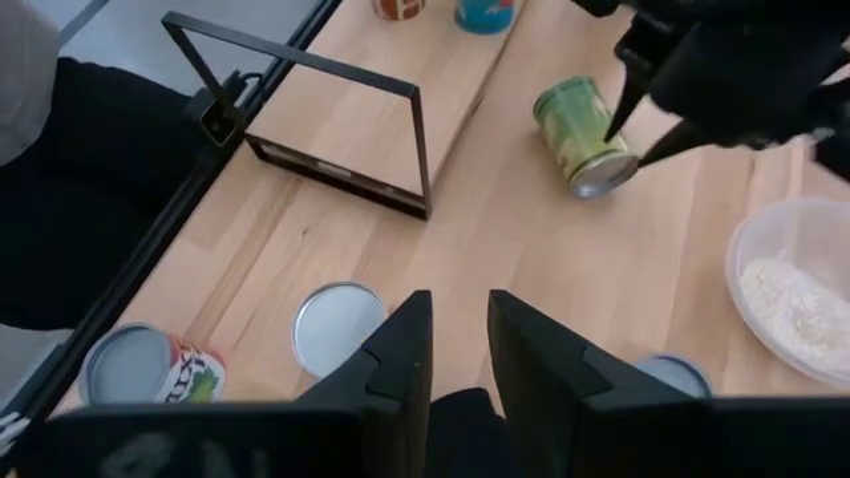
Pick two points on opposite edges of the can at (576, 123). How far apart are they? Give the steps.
Actual size ≈ 11.1 cm
Edge pixels: (555, 85), (612, 187)
Apparent size = √((612 − 555)² + (187 − 85)²) = 117 px
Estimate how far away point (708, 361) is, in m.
0.362
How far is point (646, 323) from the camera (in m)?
0.378
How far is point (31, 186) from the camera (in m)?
0.598
